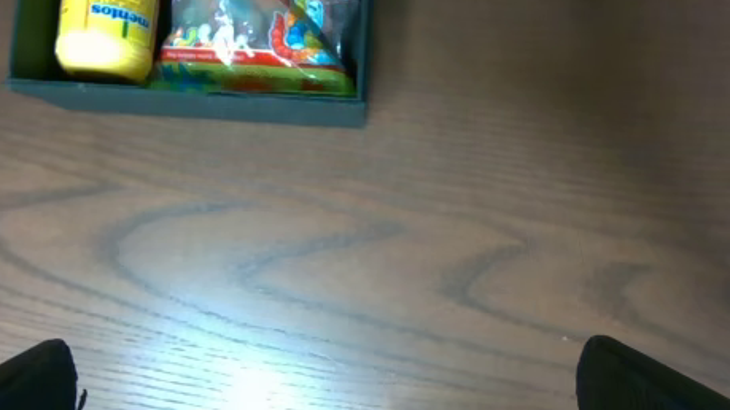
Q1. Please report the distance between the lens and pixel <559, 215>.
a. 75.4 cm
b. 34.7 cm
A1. b.

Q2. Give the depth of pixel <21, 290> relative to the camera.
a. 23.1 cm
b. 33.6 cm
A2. b.

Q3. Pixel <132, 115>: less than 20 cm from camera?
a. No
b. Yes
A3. a.

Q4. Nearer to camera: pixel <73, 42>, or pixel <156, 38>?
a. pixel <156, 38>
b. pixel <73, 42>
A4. b.

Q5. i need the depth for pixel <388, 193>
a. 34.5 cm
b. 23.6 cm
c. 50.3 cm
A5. a.

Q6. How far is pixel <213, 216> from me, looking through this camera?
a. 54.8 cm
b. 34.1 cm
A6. b.

